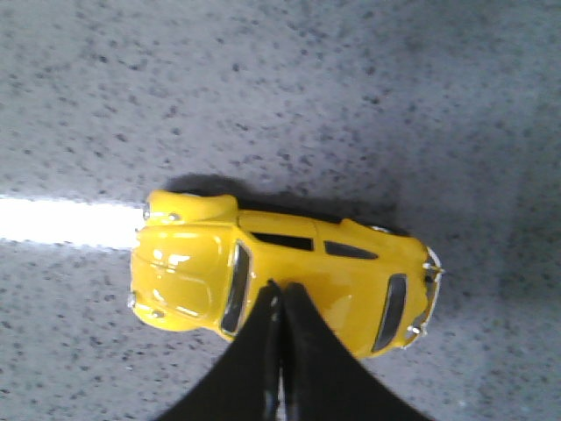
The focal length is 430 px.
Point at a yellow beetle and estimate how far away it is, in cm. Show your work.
Location: (205, 253)
Opposite edges: (131, 251), (435, 300)
Size in the image = √((435 - 131)² + (300 - 251)²) = 308 px
Real size ≈ 10.2 cm
Depth = focal length × real size / size in the image = 430 × 10.2 / 308 = 14.2 cm
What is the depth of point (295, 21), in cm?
15.4
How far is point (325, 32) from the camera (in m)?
0.155
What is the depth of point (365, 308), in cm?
13.1
